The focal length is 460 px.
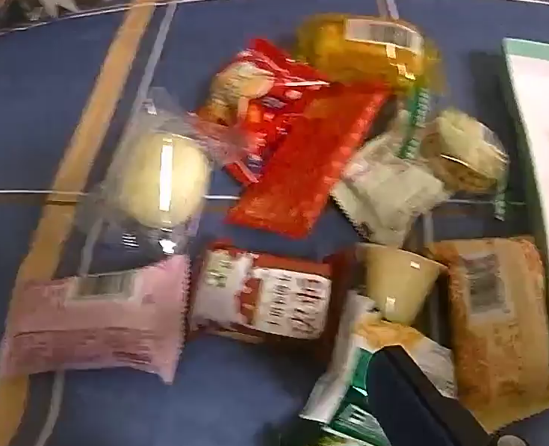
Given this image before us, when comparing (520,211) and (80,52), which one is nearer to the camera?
(520,211)

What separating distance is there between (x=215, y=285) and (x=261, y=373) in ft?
0.166

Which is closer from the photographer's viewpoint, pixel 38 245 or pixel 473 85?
pixel 38 245

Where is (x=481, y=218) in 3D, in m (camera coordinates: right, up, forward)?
(0.124, 0.002, 0.254)

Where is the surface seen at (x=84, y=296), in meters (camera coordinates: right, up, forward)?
(-0.094, -0.037, 0.214)

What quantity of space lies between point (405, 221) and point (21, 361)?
0.729ft

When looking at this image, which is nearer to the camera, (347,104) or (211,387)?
(211,387)

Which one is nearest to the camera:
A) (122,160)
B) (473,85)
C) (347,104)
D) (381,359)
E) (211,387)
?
(381,359)

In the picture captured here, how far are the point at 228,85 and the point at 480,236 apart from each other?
6.73 inches

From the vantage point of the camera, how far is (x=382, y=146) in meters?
0.265

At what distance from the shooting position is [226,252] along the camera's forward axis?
232 mm

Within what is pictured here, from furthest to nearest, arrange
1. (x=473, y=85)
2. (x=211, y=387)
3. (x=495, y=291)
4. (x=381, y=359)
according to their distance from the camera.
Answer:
(x=473, y=85), (x=211, y=387), (x=495, y=291), (x=381, y=359)

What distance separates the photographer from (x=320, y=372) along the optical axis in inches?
8.67

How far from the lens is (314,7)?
1.202ft

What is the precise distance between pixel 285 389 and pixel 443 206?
0.137 m

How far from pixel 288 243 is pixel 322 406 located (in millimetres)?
111

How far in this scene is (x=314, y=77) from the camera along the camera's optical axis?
10.62 inches

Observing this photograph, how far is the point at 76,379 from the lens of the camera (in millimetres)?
226

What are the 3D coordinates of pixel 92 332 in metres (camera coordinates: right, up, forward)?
(-0.086, -0.054, 0.206)

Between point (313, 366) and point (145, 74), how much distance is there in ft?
0.843

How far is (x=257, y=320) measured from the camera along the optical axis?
214mm

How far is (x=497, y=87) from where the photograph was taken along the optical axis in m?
0.304

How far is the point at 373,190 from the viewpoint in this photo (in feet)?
0.821
